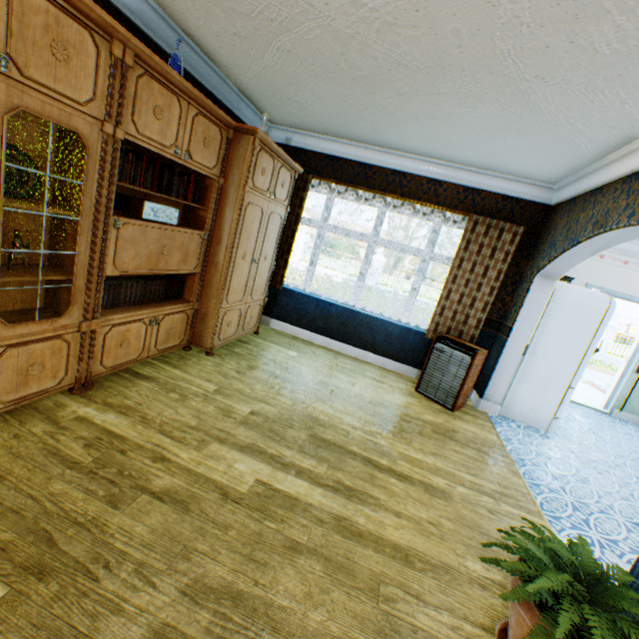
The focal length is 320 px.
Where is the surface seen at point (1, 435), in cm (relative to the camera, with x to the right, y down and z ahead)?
(-199, 73, 200)

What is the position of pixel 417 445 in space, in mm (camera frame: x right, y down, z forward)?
(999, 1283, 3246)

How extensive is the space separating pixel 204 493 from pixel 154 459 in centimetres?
44

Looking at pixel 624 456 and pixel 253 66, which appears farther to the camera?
pixel 624 456

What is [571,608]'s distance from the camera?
1.31 m

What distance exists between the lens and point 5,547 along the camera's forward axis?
4.72 ft

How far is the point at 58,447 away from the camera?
79.9 inches

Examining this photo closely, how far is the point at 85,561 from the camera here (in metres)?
1.47

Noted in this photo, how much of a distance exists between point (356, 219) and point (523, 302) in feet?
232

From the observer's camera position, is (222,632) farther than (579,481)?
No

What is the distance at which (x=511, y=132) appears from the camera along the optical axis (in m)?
3.18

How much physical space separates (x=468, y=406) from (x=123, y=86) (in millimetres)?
5171

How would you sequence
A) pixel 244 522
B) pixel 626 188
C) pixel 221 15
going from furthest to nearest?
pixel 626 188
pixel 221 15
pixel 244 522

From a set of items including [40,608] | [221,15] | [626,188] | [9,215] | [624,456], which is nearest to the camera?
[40,608]

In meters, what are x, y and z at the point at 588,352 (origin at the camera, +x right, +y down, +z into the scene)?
(3.62, 0.45, 4.30)

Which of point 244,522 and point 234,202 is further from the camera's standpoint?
point 234,202

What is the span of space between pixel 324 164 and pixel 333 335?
2775 mm

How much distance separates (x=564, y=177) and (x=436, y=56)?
258 centimetres

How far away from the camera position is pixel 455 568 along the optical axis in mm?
1983

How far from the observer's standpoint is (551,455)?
153 inches

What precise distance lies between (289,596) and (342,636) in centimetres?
29

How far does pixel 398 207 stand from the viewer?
488cm

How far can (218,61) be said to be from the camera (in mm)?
3461
